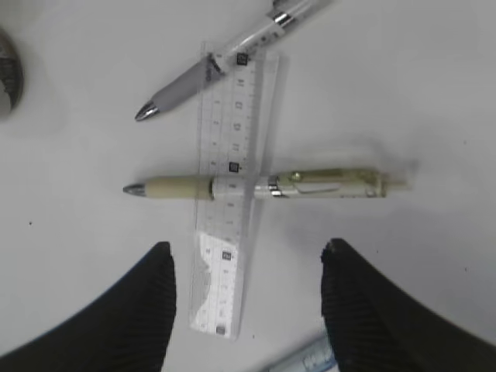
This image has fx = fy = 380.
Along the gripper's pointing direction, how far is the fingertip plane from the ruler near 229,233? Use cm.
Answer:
7.6 cm
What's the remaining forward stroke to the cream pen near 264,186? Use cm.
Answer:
7.6 cm
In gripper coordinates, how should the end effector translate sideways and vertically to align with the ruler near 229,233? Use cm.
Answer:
0.7 cm left; 4.4 cm down
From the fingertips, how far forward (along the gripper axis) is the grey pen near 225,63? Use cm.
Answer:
9.5 cm
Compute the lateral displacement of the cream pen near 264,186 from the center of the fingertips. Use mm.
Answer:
11 mm right
